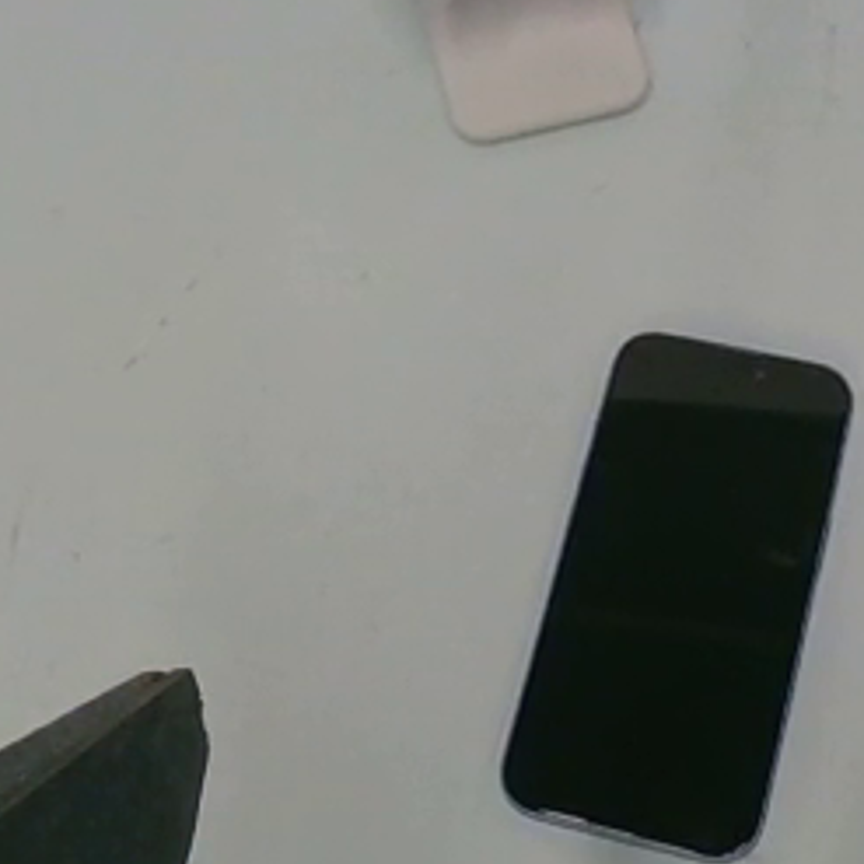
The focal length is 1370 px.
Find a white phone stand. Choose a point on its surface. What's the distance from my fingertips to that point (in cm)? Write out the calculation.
Where the fingertips would meet: at (581, 696), depth ≈ 14.9 cm
White phone stand: at (533, 33), depth ≈ 44.9 cm
Forward = object depth − fingertip depth = 44.9 − 14.9 = 30.0 cm
Right of the fingertips ≈ -1.8 cm
Down from the fingertips ≈ -18.4 cm
Total distance = √(forward² + right² + down²) = √(30.0² + (-1.8)² + (-18.4)²) = 35.2 cm
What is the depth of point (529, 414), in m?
0.408
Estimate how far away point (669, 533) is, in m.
0.386
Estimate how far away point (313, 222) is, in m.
0.436
